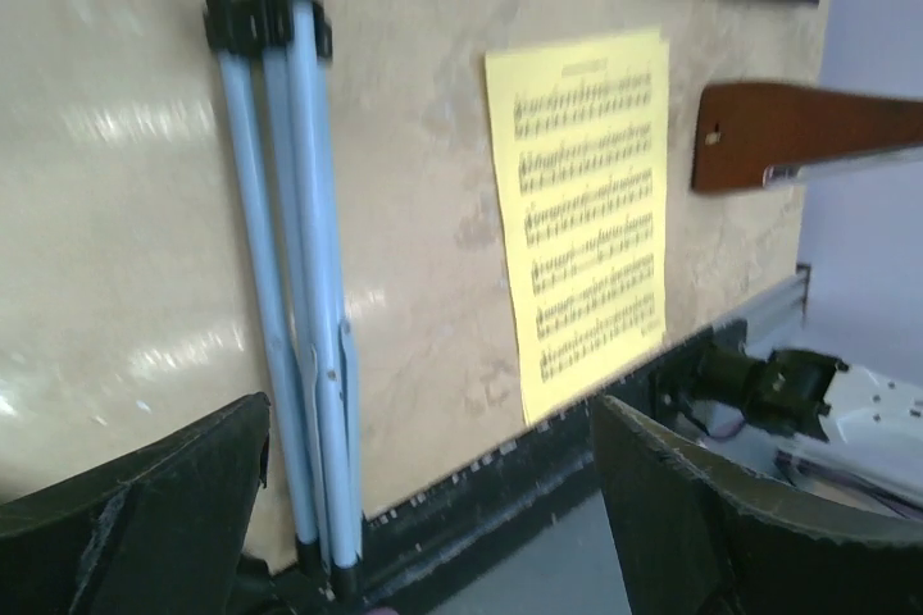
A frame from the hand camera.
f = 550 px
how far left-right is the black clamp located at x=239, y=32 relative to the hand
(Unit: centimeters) About 8.7 cm left, I think.
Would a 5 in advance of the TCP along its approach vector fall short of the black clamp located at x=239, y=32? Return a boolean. true
